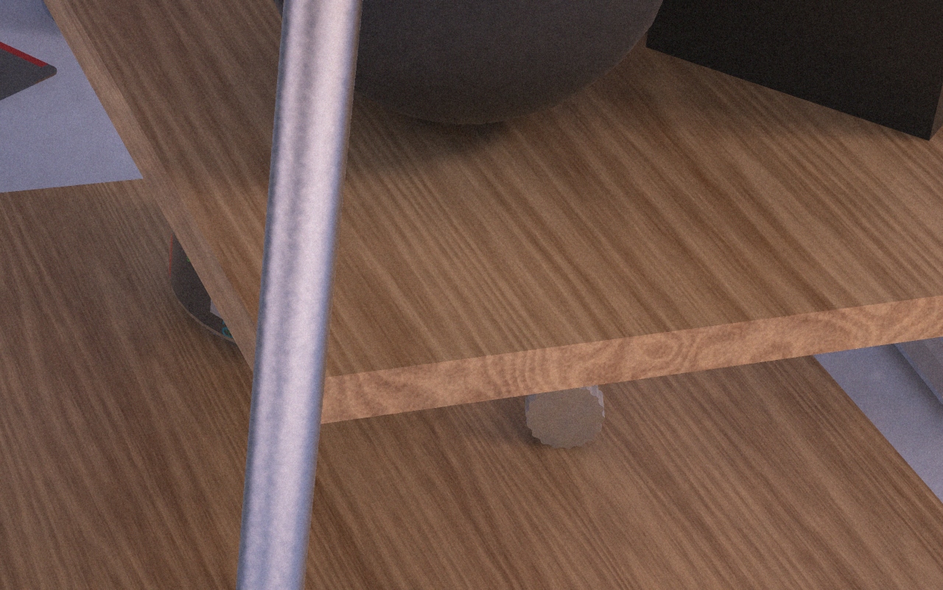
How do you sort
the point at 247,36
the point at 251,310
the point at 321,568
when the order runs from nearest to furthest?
the point at 251,310 → the point at 247,36 → the point at 321,568

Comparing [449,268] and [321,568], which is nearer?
[449,268]

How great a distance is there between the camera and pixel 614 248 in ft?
1.214

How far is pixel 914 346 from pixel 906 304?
0.313m

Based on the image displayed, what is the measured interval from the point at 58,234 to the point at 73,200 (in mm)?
18

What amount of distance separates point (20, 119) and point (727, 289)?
1.363 feet

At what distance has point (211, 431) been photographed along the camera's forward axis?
607 mm

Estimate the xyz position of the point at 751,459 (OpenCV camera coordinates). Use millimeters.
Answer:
(69, 41, 622)

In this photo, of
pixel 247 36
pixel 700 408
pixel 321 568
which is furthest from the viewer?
pixel 700 408

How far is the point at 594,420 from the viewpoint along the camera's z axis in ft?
2.009

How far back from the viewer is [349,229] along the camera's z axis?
1.200 feet

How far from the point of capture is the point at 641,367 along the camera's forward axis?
35.4 cm

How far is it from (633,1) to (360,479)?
0.248 metres

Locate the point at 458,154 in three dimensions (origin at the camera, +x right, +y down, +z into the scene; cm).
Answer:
(-0.2, -2.2, 38.9)

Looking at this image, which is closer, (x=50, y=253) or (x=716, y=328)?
(x=716, y=328)

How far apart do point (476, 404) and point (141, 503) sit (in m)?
0.094

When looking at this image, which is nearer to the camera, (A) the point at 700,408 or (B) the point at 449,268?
(B) the point at 449,268

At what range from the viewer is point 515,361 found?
34.4 centimetres

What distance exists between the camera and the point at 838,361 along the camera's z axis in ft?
2.228

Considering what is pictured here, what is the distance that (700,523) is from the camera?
0.597 m

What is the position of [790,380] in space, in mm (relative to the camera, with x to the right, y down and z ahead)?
(83, 22, 655)

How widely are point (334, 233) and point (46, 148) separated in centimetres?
42.6

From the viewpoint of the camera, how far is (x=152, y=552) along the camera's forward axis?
565 mm
